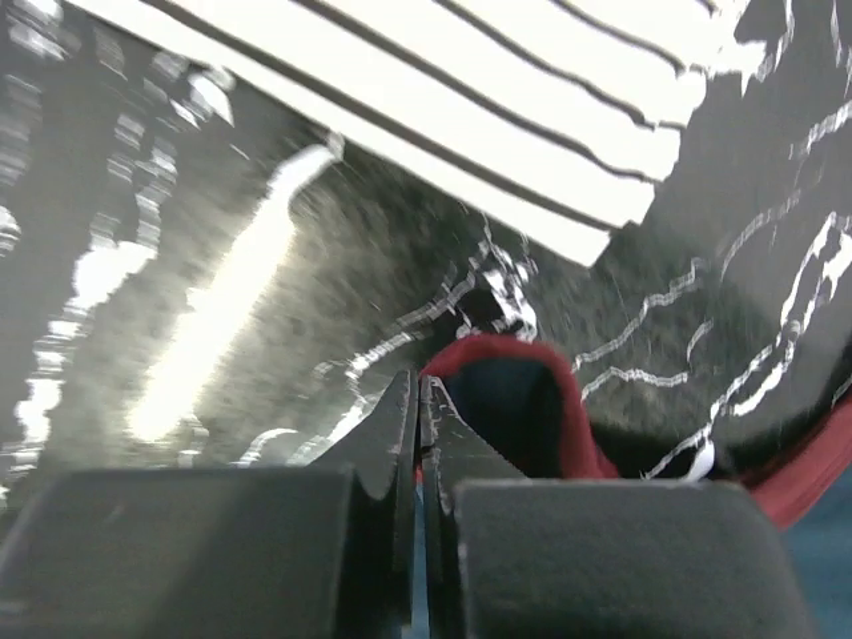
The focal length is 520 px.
- Can you confirm the jaws are lined up with the striped cloth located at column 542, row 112 to within 3 centimeters? Yes or no?
- no
- My fingers vs the navy fabric located at column 820, row 538: how far apart, left to right?
- Best guess: 2.7 centimeters to the right.
- Ignoring left-right and up-down, how far ahead of the fingers along the tool axis is the striped cloth?
- I'd say 6.8 centimeters.
